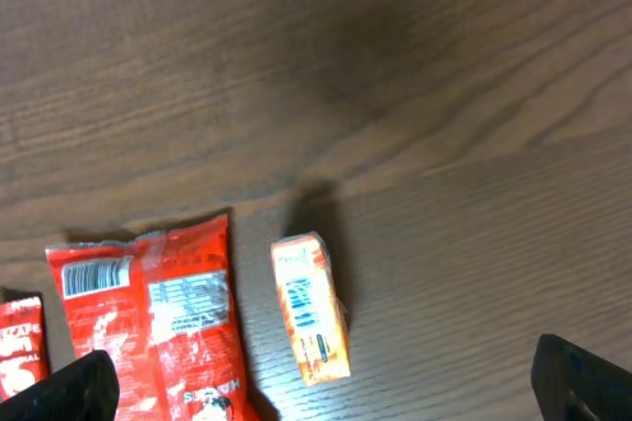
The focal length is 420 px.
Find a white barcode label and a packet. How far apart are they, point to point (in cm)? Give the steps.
White barcode label: pixel (92, 276), depth ≈ 23.5 cm
Packet: pixel (308, 299), depth ≈ 20.8 cm
Difference across the image ≈ 12.4 cm
Depth difference = 23.5 - 20.8 = 2.7 cm
Straight-line distance = sqrt(difference across the image^2 + depth difference^2) = sqrt(12.4^2 + 2.7^2) = 12.7 cm
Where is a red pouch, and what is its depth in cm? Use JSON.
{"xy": [9, 320], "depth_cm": 25.9}
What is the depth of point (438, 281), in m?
0.258
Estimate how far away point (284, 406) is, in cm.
26.1
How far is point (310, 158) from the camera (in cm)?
26.0
